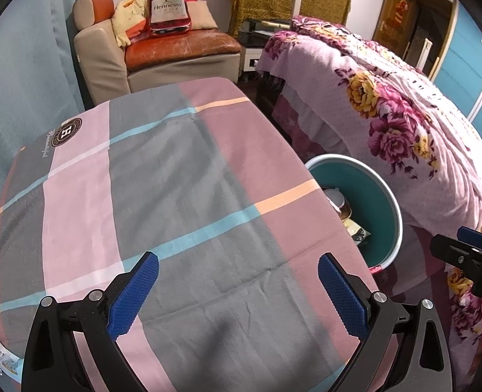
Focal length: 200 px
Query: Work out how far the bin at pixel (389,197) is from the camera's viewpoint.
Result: 318 mm
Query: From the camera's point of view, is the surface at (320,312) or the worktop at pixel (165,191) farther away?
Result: the worktop at pixel (165,191)
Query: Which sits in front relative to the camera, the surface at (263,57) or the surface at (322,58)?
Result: the surface at (322,58)
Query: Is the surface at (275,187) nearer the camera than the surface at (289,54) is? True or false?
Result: true
